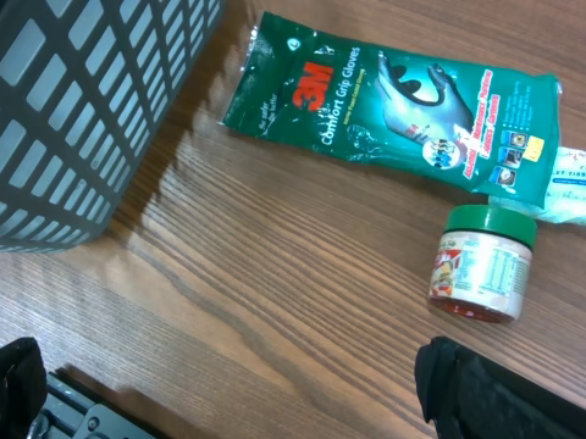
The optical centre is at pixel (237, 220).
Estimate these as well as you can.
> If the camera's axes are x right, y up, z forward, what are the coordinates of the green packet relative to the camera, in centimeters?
(19.6, 9.4, 36.7)
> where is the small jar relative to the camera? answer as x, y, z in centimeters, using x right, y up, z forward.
(20.3, -1.4, 31.7)
